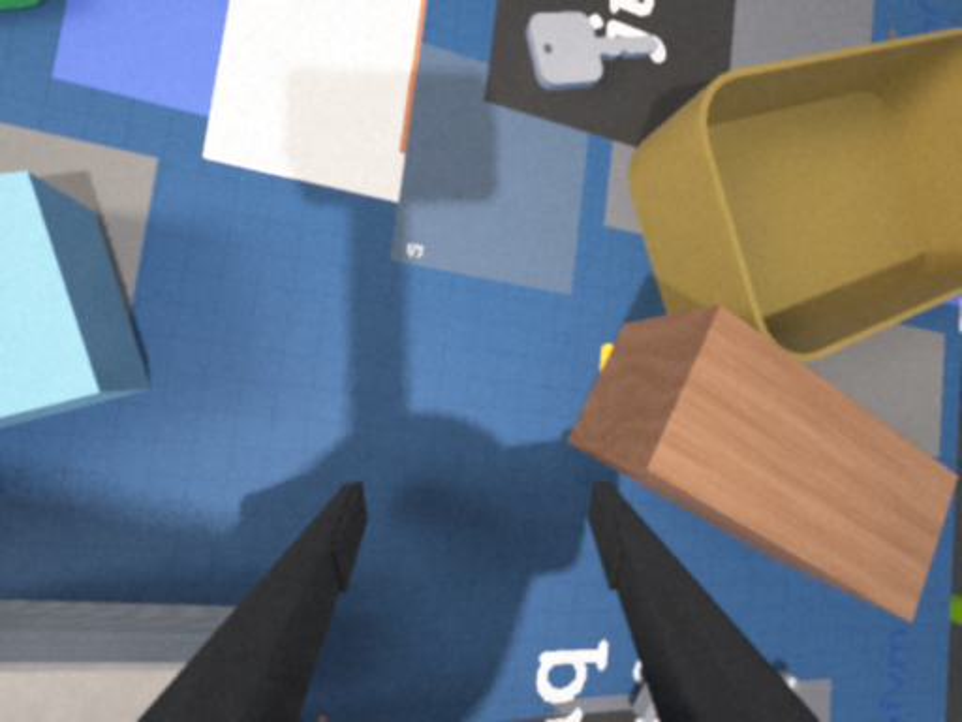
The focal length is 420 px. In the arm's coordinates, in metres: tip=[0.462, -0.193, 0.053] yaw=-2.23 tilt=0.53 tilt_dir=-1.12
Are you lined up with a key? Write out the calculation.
Key: pixel (577, 49)
Going straight down, the gripper lands at: (464, 484)
Gap right in the image ≈ 0.045 m
Gap up in the image ≈ 0.167 m
Image right, in the arm's axes = (cos(yaw), sin(yaw)) = (cos(-2.23), sin(-2.23)) = (-0.612, -0.790)
Image up, in the arm's axes = (-sin(yaw), cos(yaw)) = (0.790, -0.612)
Move = gap right * image right + gap up * image up = 0.045 * (-0.612, -0.790) + 0.167 * (0.790, -0.612) = (0.104, -0.138) m
Target = tip + move = (0.462, -0.193) + (0.104, -0.138) = (0.566, -0.331) m
Distance to move = sqrt(0.104^2 + (-0.138)^2) = 0.173 m
Lined up (within 0.02 m)? 0.173 >= 0.02, so no
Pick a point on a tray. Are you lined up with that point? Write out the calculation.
Tray: pixel (812, 192)
Going straight down, the gripper lands at: (464, 484)
Gap right in the image ≈ 0.166 m
Gap up in the image ≈ 0.124 m
Image right, in the arm's axes = (cos(yaw), sin(yaw)) = (cos(-2.23), sin(-2.23)) = (-0.612, -0.790)
Image up, in the arm's axes = (-sin(yaw), cos(yaw)) = (0.790, -0.612)
Move = gap right * image right + gap up * image up = 0.166 * (-0.612, -0.790) + 0.124 * (0.790, -0.612) = (-0.004, -0.207) m
Target = tip + move = (0.462, -0.193) + (-0.004, -0.207) = (0.458, -0.400) m
Distance to move = sqrt((-0.004)^2 + (-0.207)^2) = 0.207 m
Lined up (within 0.02 m)? 0.207 >= 0.02, so no
